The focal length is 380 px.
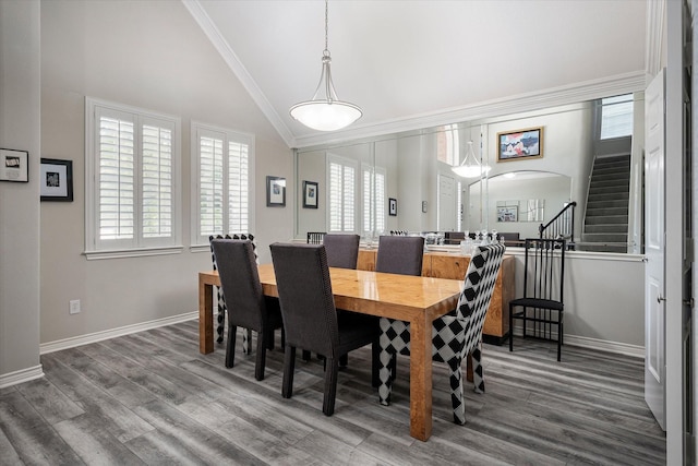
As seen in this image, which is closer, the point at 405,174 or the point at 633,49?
the point at 633,49

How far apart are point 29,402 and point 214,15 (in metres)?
4.12

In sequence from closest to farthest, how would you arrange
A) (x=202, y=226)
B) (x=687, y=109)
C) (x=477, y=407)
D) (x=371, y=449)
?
(x=687, y=109) → (x=371, y=449) → (x=477, y=407) → (x=202, y=226)

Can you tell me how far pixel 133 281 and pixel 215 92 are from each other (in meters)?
2.45

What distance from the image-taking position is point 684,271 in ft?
4.08

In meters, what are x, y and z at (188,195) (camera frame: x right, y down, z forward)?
(-1.90, -0.44, 4.45)

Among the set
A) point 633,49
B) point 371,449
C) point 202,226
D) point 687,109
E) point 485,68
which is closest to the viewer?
point 687,109

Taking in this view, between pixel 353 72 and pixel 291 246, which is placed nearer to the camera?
pixel 291 246

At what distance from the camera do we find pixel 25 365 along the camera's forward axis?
2750 millimetres

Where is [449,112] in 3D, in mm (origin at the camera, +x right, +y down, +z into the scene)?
(1170, -1392, 4359)

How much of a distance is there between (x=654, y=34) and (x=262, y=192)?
4.43 m

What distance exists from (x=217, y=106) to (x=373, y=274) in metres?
3.08

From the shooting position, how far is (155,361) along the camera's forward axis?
3.15 meters

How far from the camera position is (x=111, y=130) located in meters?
3.77

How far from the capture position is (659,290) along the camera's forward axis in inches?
81.8

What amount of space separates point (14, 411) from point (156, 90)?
322 centimetres

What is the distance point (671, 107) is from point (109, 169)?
168 inches

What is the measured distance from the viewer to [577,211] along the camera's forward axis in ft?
11.8

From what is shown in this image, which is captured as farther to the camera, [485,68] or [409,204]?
[409,204]

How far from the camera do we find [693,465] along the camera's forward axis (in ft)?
4.11

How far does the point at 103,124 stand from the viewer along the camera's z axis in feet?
12.1

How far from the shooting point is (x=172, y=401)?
8.05 feet

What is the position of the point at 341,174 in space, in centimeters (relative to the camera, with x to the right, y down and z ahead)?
(-10, -86, 548)
